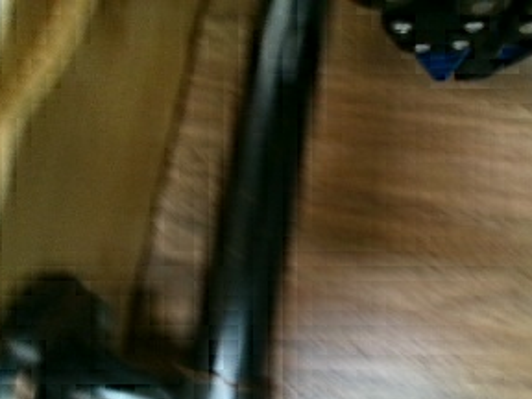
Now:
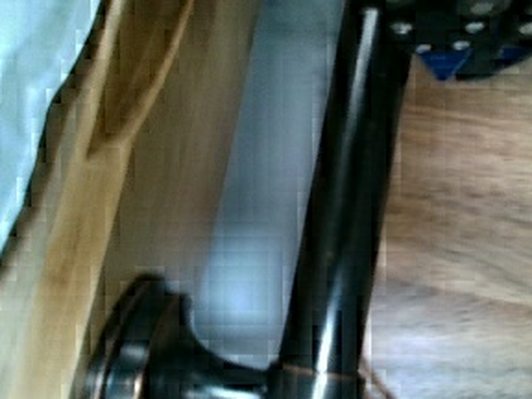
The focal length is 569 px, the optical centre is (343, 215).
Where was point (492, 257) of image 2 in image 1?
hidden
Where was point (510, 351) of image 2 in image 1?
hidden
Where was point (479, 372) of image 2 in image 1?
hidden
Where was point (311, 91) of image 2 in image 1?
hidden
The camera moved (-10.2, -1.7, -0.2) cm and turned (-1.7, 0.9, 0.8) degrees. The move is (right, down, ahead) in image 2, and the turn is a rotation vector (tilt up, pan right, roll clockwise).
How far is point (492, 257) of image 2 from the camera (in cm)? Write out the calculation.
Same point in image 1: hidden, so can't triangulate
Depth ≈ 22.0 cm
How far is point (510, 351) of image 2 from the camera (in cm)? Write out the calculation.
Same point in image 1: hidden, so can't triangulate
Depth ≈ 21.4 cm
